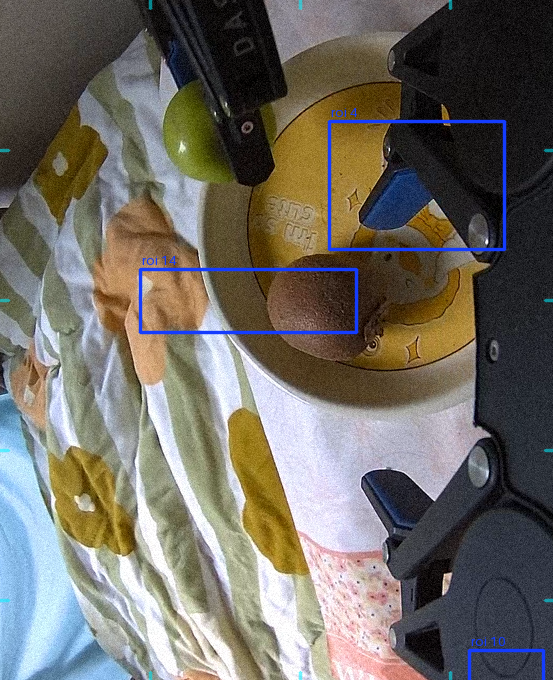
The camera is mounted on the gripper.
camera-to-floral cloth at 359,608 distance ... 9 inches
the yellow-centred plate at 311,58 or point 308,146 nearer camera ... the yellow-centred plate at 311,58
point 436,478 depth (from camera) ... 8 inches
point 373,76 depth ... 7 inches
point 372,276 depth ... 7 inches
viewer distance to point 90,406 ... 25 inches
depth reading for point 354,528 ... 9 inches
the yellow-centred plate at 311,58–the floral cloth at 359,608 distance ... 14 inches
